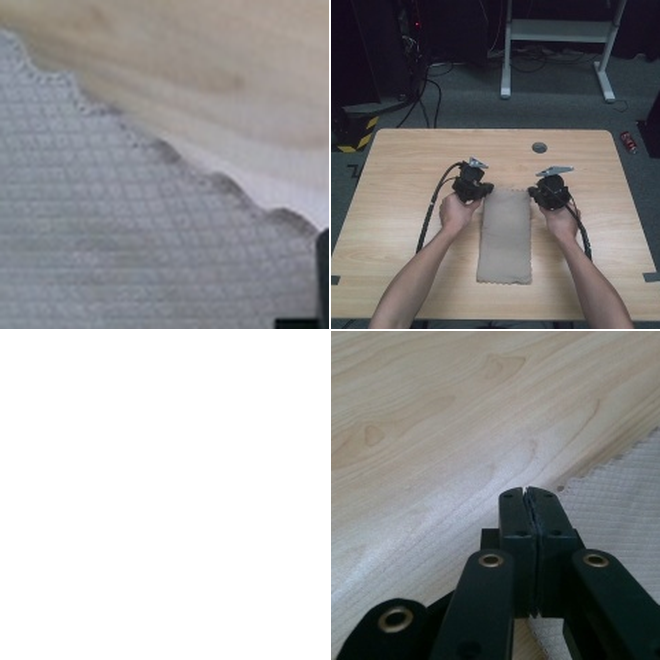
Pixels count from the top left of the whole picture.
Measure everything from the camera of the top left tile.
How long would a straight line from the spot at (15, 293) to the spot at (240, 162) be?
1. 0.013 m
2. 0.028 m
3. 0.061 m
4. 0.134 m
3
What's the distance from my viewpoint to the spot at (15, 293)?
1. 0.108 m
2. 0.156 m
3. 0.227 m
2
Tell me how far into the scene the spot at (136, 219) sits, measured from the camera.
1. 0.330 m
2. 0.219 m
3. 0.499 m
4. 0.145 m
4
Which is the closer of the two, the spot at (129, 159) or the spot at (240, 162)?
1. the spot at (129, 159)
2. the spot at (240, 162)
1
